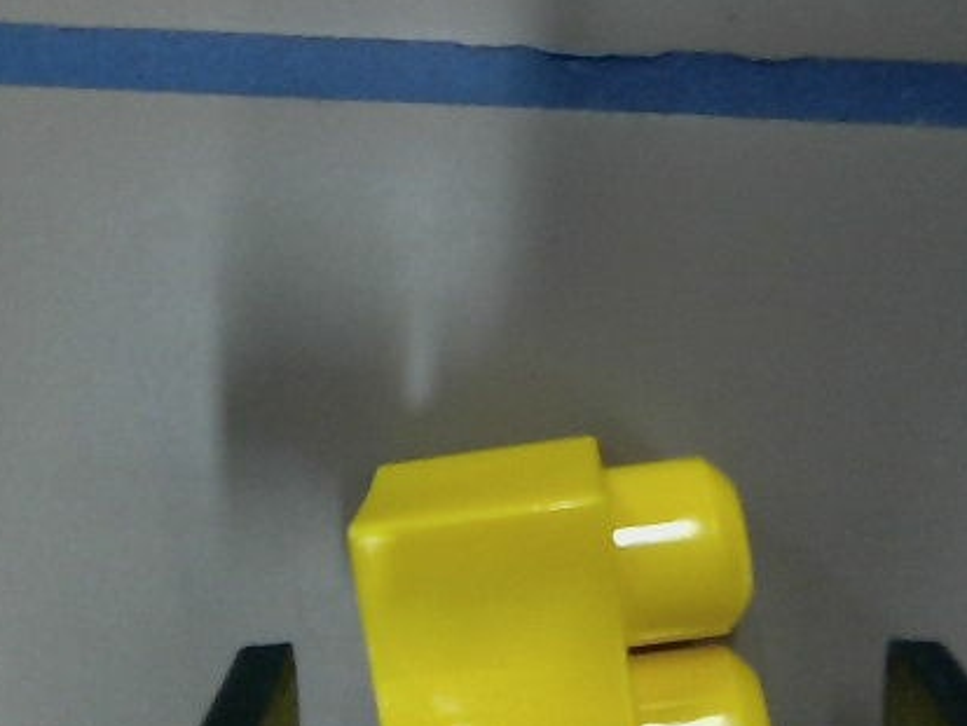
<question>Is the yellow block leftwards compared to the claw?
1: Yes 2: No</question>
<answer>1</answer>
